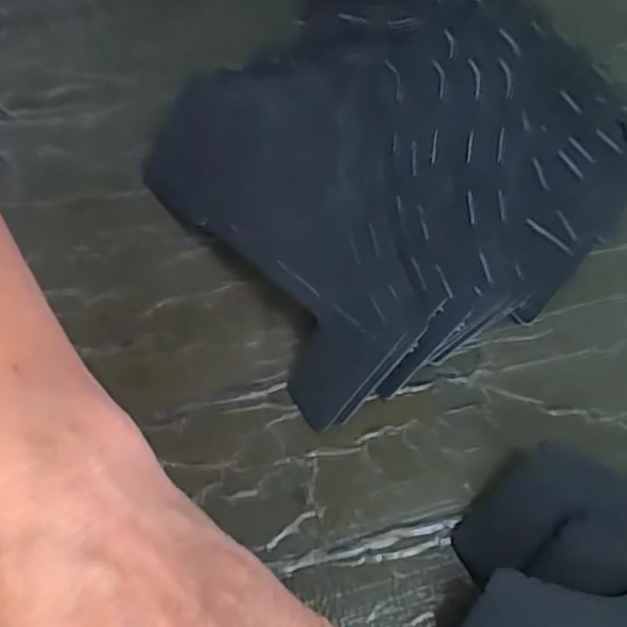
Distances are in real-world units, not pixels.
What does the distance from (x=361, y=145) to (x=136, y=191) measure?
12.3 centimetres

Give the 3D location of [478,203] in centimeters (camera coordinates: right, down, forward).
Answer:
(8.3, -5.5, 34.9)

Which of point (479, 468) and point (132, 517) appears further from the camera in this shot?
point (479, 468)

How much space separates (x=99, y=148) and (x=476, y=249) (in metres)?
0.21

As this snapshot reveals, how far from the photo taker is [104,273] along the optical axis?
0.33m

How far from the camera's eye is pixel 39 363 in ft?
0.64

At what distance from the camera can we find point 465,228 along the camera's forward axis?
339mm

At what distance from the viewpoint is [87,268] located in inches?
13.04

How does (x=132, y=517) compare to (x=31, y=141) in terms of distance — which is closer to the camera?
(x=132, y=517)

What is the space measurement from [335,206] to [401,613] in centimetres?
18.3

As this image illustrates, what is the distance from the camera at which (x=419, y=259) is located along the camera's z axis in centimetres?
32.6

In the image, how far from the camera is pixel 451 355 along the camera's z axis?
0.33 m

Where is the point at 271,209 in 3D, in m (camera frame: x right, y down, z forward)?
(-0.021, -0.051, 0.335)

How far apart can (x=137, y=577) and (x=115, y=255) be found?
0.20m

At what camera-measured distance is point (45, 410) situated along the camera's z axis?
0.19m

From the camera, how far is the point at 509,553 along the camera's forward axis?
0.27 m

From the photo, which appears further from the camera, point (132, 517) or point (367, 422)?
point (367, 422)

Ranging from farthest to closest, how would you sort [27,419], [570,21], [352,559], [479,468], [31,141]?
[570,21] → [31,141] → [479,468] → [352,559] → [27,419]

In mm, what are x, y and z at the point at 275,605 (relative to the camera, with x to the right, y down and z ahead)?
(-12, 91, 207)

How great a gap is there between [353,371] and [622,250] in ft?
0.59

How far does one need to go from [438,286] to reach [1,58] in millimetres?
303

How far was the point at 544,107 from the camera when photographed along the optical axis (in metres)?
0.39

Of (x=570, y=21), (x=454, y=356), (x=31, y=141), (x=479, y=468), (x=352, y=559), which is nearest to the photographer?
(x=352, y=559)
